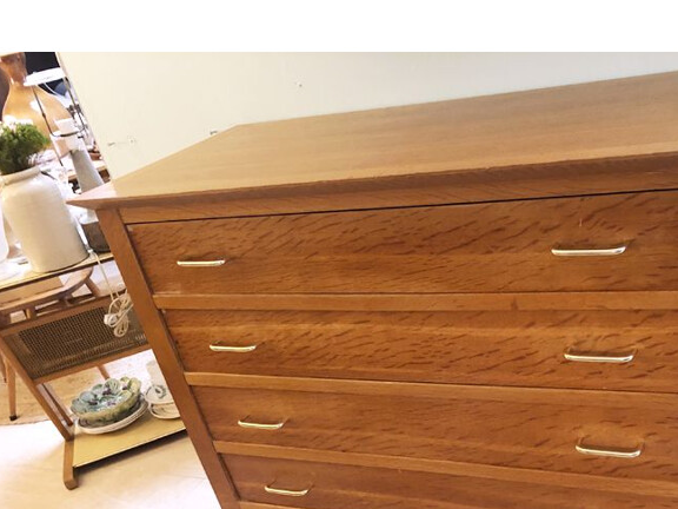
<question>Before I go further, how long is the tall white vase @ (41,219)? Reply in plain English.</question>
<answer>The object referred to as the tall white vase @ (41,219) is roughly 0.26 m long.</answer>
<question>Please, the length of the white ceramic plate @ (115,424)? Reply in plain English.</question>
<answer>The maximum extent of the white ceramic plate @ (115,424) is roughly 0.20 m.</answer>
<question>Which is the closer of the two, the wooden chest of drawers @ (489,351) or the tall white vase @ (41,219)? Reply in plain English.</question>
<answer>Of the wooden chest of drawers @ (489,351) and the tall white vase @ (41,219), the camera is closer to the wooden chest of drawers.</answer>
